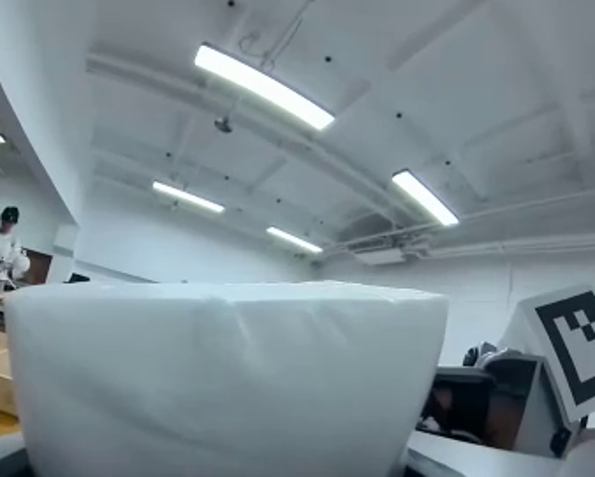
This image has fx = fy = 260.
### Tell me how far into the scene the point at x=354, y=182 sits, measured from the camera.
14.0 feet

### how far the point at x=194, y=90 from the point at x=342, y=194
9.3 feet

### Can you tell how far the point at x=335, y=220 is from the camera?
18.6 feet

### the depth at the point at x=194, y=90?
9.4 feet

